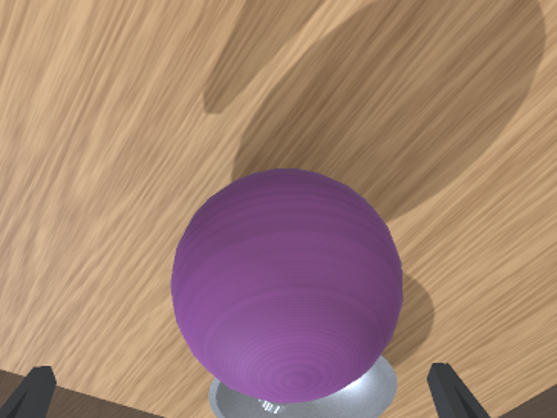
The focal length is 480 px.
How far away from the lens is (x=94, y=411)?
6.251ft

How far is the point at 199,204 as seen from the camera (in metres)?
0.16

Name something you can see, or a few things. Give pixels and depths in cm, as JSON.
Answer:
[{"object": "bowl", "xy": [308, 415], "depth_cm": 22.8}, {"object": "ball", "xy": [286, 285], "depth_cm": 10.9}]

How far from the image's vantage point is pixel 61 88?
0.14 metres

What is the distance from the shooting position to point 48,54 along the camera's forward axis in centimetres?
13.0

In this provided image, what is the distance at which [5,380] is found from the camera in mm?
1746

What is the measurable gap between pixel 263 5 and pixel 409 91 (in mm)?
49

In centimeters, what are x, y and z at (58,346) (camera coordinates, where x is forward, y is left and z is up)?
(20.5, 9.6, -6.0)

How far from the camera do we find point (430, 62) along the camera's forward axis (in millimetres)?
140

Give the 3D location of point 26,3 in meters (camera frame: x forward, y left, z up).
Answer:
(0.123, 0.064, 0.052)

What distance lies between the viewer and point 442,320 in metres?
0.21

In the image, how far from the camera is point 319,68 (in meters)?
0.14
